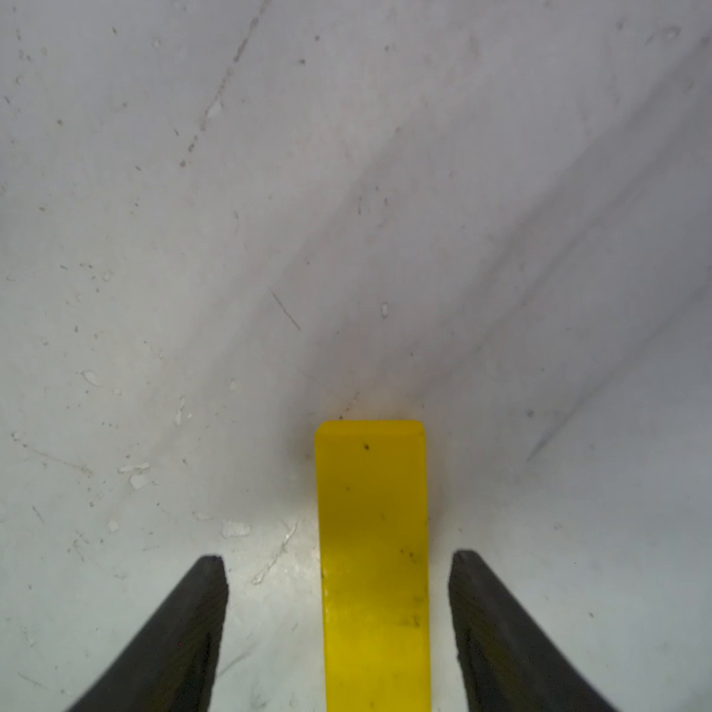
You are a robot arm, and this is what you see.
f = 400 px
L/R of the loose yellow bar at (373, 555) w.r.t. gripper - right
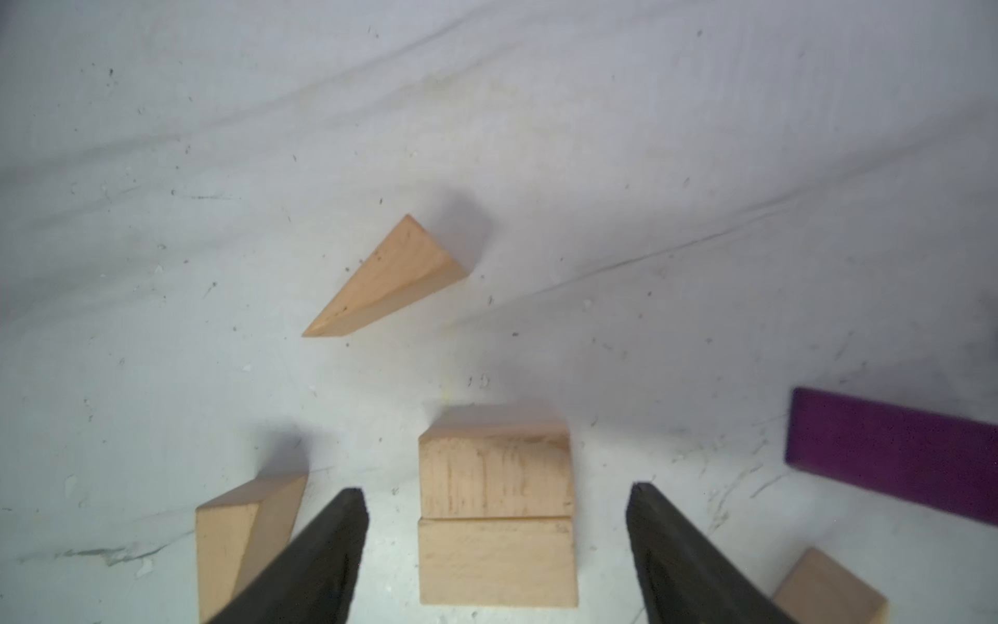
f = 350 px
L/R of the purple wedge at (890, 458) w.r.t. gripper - right
